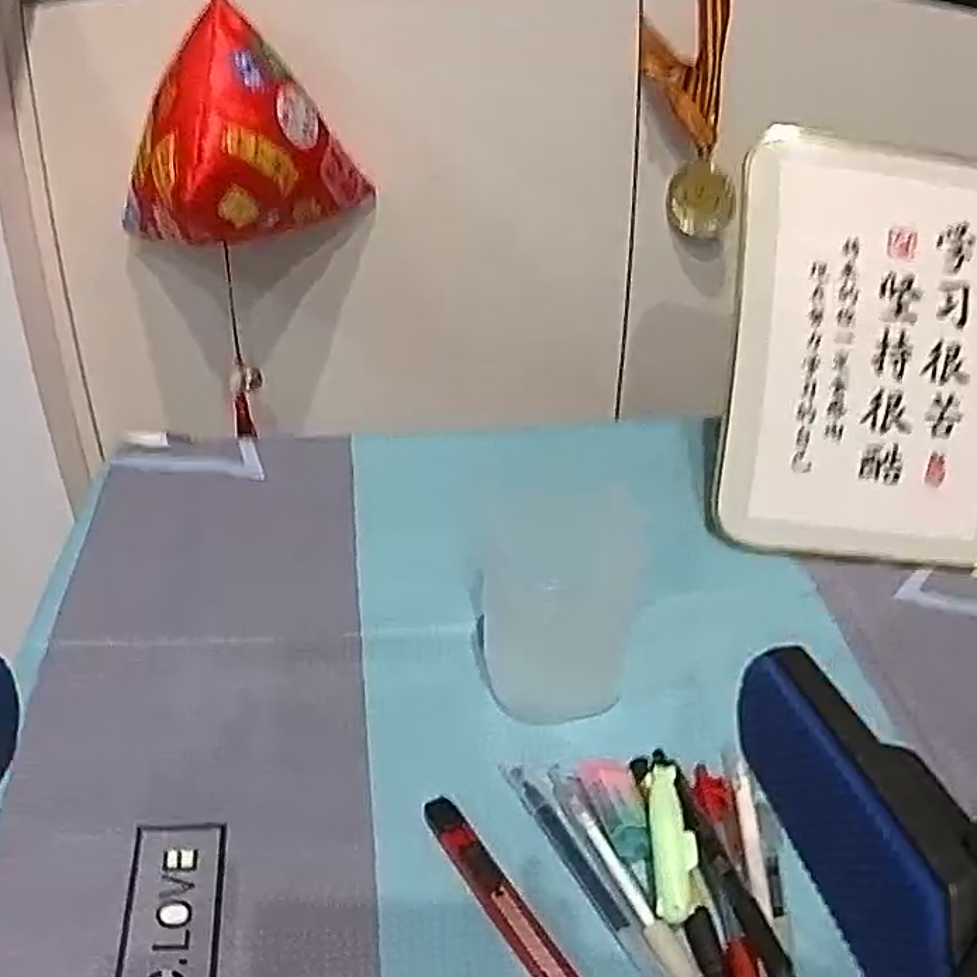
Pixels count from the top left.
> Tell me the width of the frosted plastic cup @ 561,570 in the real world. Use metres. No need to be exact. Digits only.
0.07
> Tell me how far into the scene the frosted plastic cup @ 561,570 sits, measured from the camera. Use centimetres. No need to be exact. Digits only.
33
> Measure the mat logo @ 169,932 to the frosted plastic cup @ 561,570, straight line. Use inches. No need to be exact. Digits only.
8
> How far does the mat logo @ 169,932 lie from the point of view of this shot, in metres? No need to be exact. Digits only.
0.28
